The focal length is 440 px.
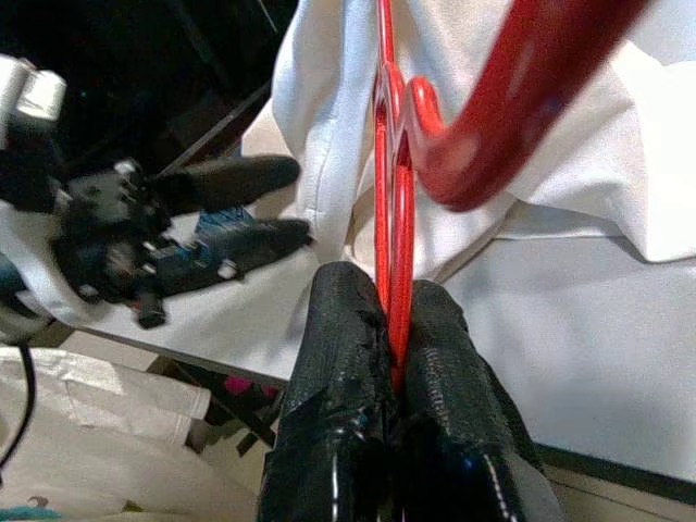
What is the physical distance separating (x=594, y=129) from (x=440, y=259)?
0.325ft

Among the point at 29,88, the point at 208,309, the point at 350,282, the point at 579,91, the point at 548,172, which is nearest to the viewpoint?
the point at 579,91

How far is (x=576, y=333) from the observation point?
19.0 cm

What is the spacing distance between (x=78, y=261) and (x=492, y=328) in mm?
190

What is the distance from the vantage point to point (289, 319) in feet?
1.059

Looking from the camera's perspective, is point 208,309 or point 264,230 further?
point 208,309

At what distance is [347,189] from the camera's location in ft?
0.698

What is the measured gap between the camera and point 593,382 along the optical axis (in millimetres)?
171

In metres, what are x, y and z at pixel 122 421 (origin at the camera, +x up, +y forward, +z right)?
(-0.211, 0.565, -0.294)

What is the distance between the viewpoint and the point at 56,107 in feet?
0.513

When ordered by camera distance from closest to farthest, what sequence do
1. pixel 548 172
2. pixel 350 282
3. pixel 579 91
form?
pixel 579 91 → pixel 350 282 → pixel 548 172

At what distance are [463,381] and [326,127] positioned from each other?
164 mm

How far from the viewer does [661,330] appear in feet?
0.566

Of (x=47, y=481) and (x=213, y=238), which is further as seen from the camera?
(x=47, y=481)

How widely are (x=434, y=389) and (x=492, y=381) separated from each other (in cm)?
1.1

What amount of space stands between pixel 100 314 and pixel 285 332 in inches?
5.15

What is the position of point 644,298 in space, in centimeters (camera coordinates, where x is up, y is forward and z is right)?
(-1.7, 18.5, 12.5)

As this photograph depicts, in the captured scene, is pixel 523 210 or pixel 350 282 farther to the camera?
pixel 523 210

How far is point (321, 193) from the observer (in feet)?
0.727

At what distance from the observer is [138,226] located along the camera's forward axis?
189 mm

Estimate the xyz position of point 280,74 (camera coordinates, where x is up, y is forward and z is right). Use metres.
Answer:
(0.083, 0.197, -0.031)

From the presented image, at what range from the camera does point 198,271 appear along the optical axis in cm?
20.1

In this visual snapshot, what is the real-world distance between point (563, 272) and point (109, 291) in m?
0.214
